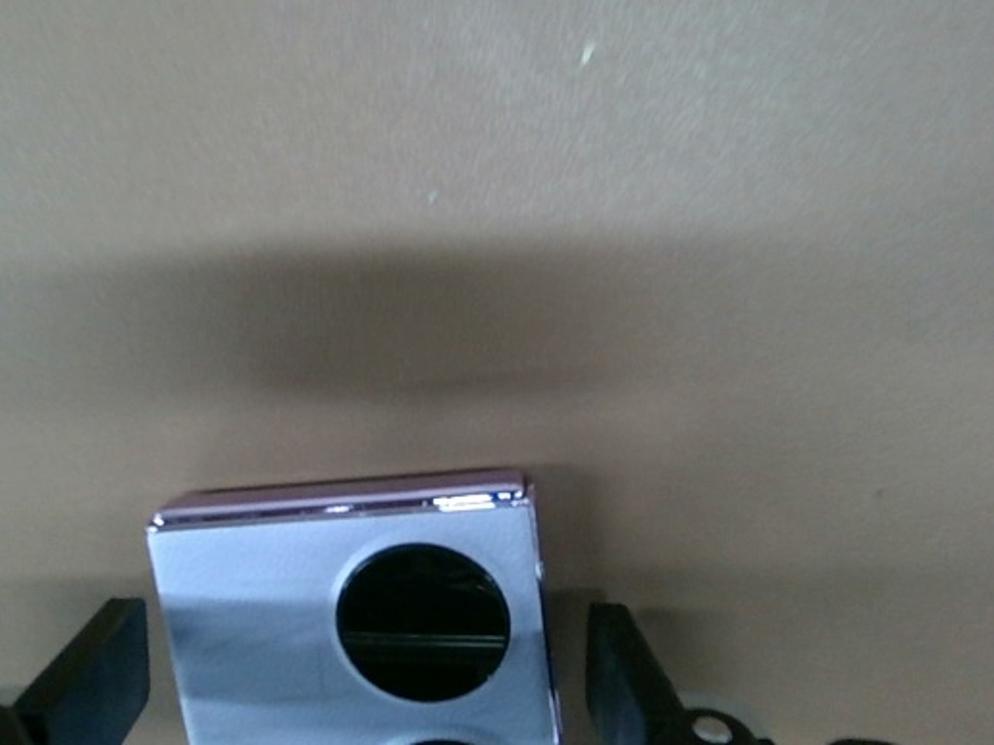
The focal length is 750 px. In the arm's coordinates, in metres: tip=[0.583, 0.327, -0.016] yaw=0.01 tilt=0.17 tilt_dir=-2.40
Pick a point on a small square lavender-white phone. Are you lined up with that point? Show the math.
Small square lavender-white phone: at (355, 640)
Spot straight below the gripper: (369, 619)
Offset right in the picture ≈ 0.003 m
Offset up in the picture ≈ 0.014 m, ignoring height (the point only appears below the landing spot because of the viewpoint)
Picture right, in the arm's axes = (cos(yaw), sin(yaw)) = (cos(0.01), sin(0.01)) = (1.000, 0.010)
Picture up, in the arm's axes = (-sin(yaw), cos(yaw)) = (-0.010, 1.000)
Move = offset right * picture right + offset up * picture up = 0.003 * (1.000, 0.010) + 0.014 * (-0.010, 1.000) = (0.003, 0.014) m
Target = tip + move = (0.583, 0.327) + (0.003, 0.014) = (0.586, 0.341) m
Distance to move = sqrt(0.003^2 + 0.014^2) = 0.014 m
Lined up (within 0.02 m)? 0.014 < 0.02, so yes
